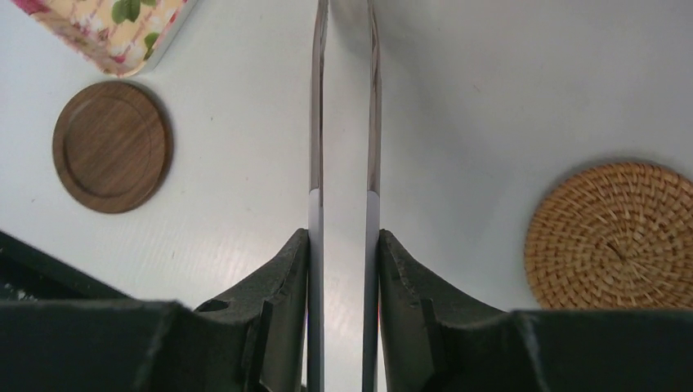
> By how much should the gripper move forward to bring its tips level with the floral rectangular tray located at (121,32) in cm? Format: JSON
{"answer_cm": 15.4}
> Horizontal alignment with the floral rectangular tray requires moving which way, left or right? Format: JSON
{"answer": "left"}
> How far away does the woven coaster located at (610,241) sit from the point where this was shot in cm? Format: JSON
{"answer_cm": 18.6}
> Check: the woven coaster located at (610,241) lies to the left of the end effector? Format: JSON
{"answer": false}
